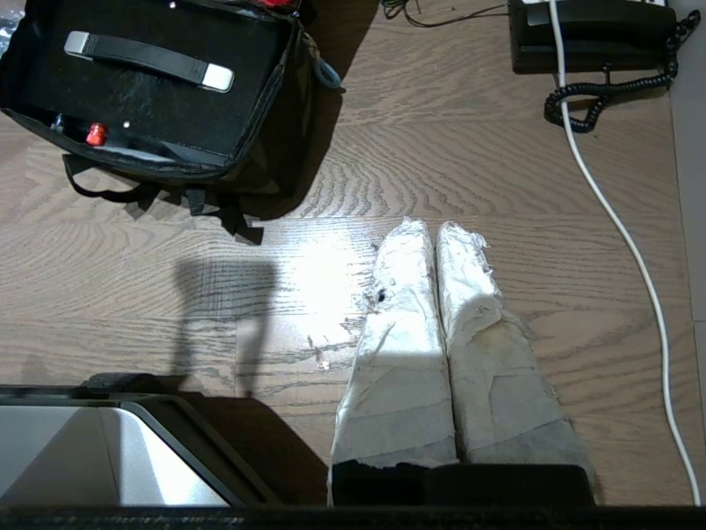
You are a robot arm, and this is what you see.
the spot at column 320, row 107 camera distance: 68.4cm.
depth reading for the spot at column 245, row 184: 58.4cm.
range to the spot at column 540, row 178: 63.1cm.
